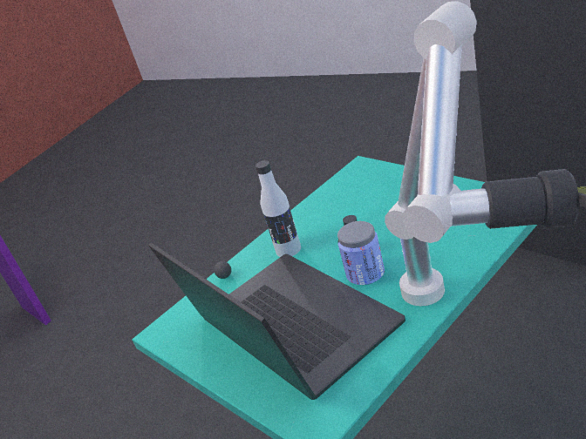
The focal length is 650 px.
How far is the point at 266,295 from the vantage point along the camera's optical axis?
1.364 metres

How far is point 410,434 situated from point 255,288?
0.837 m

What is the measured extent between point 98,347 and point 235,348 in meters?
1.504

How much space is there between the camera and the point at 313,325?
125.7 cm

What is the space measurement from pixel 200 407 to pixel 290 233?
1.019 meters

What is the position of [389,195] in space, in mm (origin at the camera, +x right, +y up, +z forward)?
(233, 58, 1588)

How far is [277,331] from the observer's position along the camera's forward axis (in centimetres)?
126.8

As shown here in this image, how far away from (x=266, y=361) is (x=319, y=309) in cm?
17.0

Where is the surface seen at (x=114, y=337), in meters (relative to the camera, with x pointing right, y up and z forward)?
(-0.725, -0.480, 2.623)

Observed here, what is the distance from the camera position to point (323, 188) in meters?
1.689

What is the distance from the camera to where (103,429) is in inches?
87.55

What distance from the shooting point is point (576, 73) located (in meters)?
1.951

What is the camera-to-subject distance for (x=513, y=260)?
244.3 cm

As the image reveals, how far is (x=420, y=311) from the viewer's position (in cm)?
123.8

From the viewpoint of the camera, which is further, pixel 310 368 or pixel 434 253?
pixel 434 253

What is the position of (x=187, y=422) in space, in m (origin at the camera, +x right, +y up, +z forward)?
(-0.350, -0.679, 2.162)

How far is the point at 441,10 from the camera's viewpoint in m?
0.909

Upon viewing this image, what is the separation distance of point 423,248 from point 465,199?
12.16 inches

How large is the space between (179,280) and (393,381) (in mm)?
443

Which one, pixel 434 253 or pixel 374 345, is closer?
pixel 374 345
